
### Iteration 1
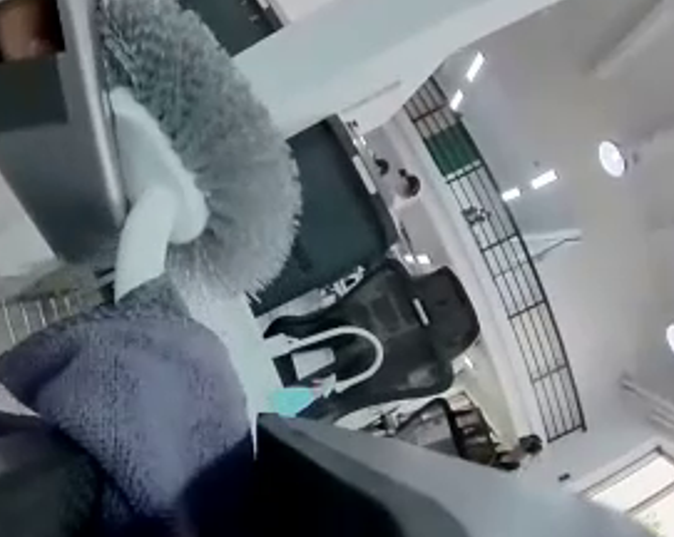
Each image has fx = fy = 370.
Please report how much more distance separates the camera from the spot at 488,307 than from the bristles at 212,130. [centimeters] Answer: 620.7 cm
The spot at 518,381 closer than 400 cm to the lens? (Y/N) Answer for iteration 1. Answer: N
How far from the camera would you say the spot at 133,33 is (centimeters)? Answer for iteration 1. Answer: 8.6 cm

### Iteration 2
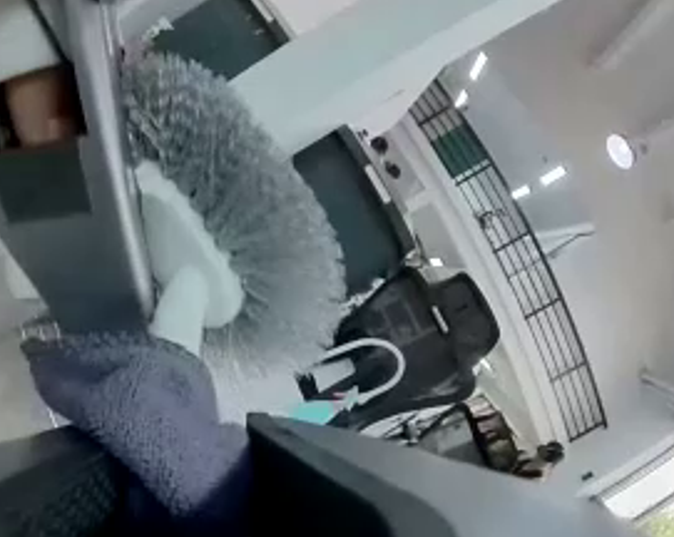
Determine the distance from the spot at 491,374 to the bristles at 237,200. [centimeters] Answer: 676.4 cm
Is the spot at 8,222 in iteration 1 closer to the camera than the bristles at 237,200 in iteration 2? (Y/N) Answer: N

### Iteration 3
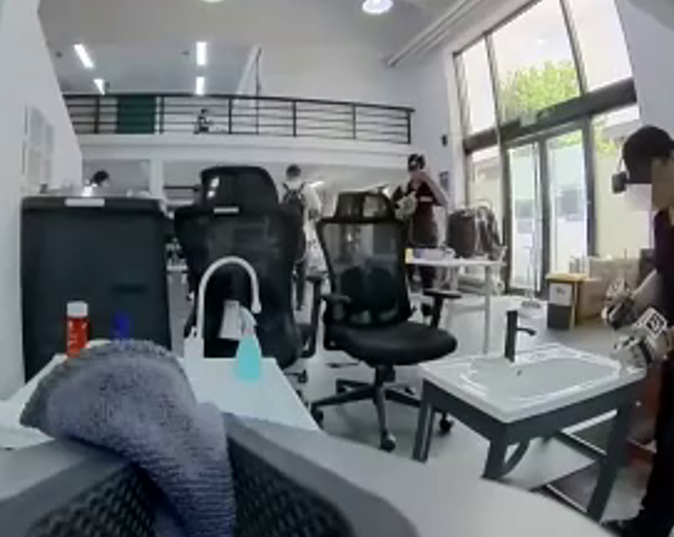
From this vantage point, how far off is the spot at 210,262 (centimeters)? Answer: 135.8 cm
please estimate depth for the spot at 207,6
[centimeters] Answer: 505.2 cm
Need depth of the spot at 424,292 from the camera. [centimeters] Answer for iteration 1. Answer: 137.5 cm
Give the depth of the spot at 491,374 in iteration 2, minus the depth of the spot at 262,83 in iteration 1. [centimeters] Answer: 523.6 cm
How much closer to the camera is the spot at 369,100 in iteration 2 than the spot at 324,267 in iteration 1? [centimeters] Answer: 20.7 cm
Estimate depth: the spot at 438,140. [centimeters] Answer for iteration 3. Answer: 669.5 cm
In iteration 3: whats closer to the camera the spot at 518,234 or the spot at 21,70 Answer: the spot at 21,70
